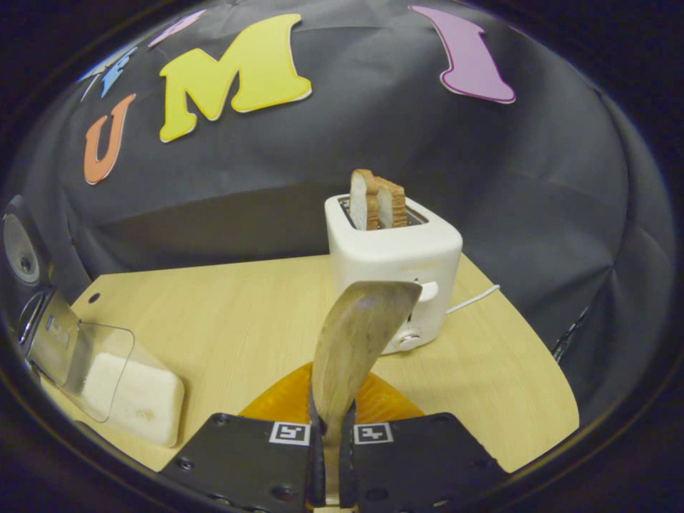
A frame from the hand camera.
d_depth(the toaster near (395, 263), the wooden spoon near (355, 335)) ... 10.7cm
the point at (442, 174) distance from viewpoint ... 36.7cm
depth to the point at (298, 120) ... 31.6cm
